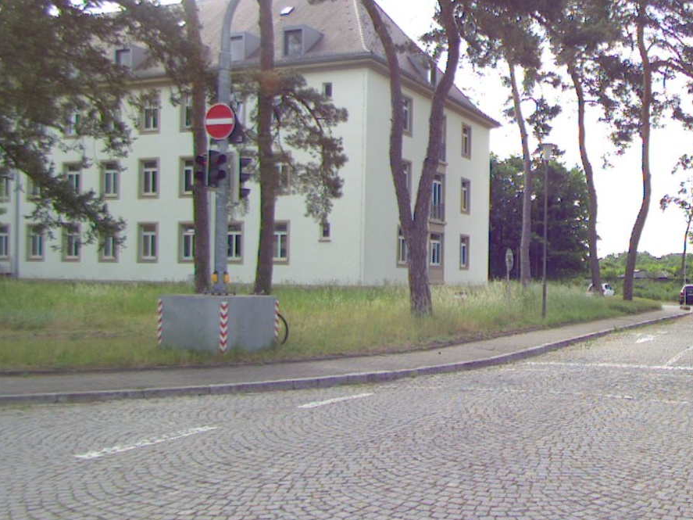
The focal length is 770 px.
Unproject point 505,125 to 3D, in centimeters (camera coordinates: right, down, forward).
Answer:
(986, -806, 4708)

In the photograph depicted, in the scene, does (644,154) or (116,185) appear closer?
(644,154)

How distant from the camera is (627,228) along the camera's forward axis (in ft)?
126

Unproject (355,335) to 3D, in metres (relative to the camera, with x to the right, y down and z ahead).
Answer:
(0.21, 1.42, 15.49)

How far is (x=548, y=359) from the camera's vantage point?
13925mm

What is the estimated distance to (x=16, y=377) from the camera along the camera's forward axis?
11304mm

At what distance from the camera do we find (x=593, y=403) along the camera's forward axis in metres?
8.38

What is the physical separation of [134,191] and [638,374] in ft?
132

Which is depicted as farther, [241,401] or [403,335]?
[403,335]

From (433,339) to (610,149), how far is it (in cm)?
3201

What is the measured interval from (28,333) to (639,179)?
3080 centimetres

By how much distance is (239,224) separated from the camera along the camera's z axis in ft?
142

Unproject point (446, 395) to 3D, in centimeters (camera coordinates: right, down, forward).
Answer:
(125, 161, 947)

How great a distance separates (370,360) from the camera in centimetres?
1323

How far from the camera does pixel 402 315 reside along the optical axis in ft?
60.0

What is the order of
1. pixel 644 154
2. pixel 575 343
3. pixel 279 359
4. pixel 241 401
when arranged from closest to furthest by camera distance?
pixel 241 401 → pixel 279 359 → pixel 575 343 → pixel 644 154

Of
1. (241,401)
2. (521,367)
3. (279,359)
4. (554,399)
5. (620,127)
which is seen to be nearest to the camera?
(554,399)

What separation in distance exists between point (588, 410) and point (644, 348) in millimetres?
8081

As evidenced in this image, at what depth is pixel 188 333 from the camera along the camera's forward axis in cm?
1350

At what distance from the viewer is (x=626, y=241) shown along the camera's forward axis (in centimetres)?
3853

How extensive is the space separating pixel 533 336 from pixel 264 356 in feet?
22.8

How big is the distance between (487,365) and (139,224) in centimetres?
3719

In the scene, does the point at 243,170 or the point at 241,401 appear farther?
the point at 243,170
